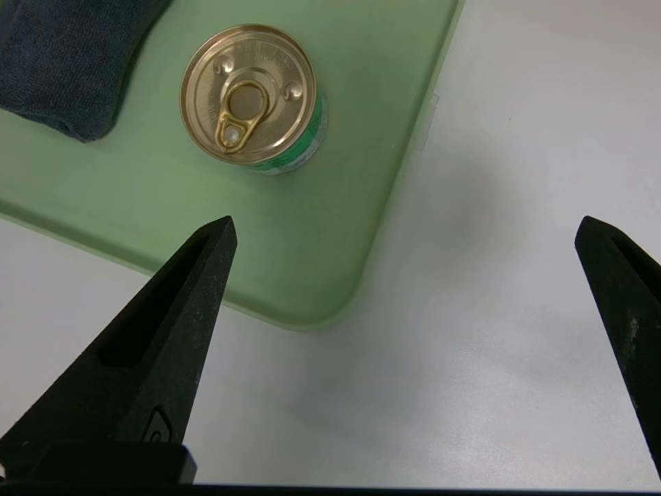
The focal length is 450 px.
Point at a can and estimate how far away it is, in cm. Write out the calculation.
Pixel: (253, 102)
Endpoints: (186, 126), (315, 79)
Size in pixels = sqrt((315 - 186)^2 + (126 - 79)^2) = 137 px
Physical size ≈ 6.4 cm
Depth = focal length * physical size / size in pixels = 450 * 6.4 / 137 = 21.0 cm
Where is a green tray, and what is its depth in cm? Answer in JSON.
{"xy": [118, 193], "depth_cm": 25.0}
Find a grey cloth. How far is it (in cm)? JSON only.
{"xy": [63, 42], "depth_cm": 21.0}
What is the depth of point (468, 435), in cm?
22.4
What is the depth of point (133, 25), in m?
0.232
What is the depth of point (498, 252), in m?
0.226
